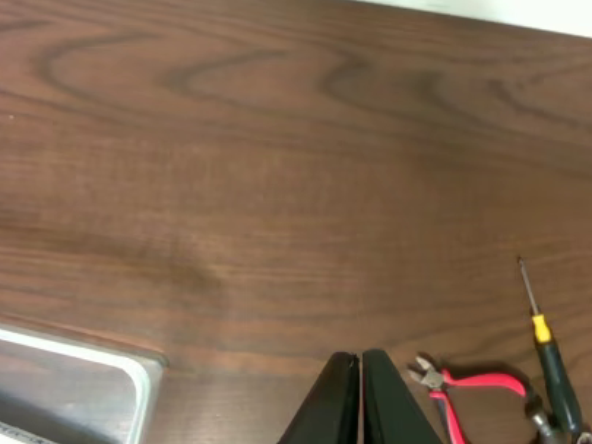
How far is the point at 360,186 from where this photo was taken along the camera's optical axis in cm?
41.9

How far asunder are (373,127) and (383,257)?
120mm

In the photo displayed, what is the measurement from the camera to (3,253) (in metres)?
0.394

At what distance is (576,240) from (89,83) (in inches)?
18.10

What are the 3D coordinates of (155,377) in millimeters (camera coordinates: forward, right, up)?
(383, -107, -120)

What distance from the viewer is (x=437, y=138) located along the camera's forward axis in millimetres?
431

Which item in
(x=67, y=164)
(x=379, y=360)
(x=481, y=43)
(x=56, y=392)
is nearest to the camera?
(x=379, y=360)

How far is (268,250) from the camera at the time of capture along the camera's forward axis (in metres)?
0.405

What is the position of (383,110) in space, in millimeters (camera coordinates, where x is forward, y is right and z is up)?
(434, 82, 104)

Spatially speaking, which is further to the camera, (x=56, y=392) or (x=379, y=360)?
(x=56, y=392)

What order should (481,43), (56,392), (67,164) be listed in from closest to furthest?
1. (56,392)
2. (67,164)
3. (481,43)

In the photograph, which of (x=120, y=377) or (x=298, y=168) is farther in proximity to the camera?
(x=298, y=168)

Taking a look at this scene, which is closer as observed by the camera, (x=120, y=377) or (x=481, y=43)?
(x=120, y=377)

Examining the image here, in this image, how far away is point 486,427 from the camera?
0.387m

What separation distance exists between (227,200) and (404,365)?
204 mm

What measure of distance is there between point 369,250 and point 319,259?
4.4cm

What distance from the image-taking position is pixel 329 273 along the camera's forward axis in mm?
404

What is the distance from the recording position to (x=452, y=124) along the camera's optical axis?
0.435 metres

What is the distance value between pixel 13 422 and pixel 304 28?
39.8 centimetres

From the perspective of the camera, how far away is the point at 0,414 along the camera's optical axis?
14.73 inches

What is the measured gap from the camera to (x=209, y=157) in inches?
16.41

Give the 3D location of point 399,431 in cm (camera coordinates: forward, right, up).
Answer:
(6.1, 1.4, -2.7)

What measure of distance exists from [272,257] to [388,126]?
16.0 centimetres
